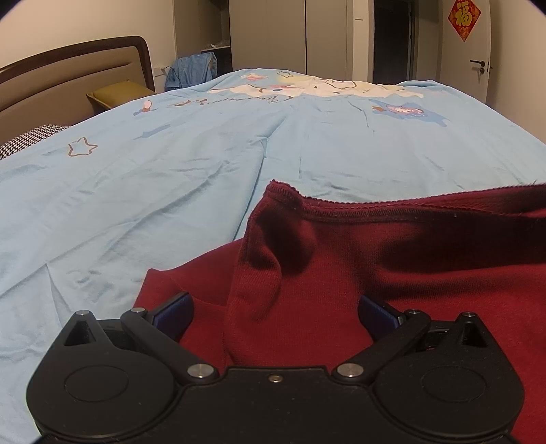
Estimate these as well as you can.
Q: Compute the depth of the light blue bedsheet near <170, 191> in camera coordinates. Answer in inches.
A: 9.5
Q: If you measured straight from the olive cushion near <118, 94> to the light blue bedsheet near <170, 191> with a ruler, what would you get, in inches?
A: 59.4
Q: Which is the more distant of the olive cushion near <118, 94> and the dark red knit garment near <392, 273>?
A: olive cushion
Q: How much distance separates the camera from the spot at <389, 311>, in inches?
A: 4.1
Q: the spot at <367, 194> vs the spot at <426, 348>, which is further away
A: spot at <367, 194>
Q: Is the spot at <280, 45> farther from the camera than the spot at <130, 43>, or is it the other way around?
A: spot at <280, 45>
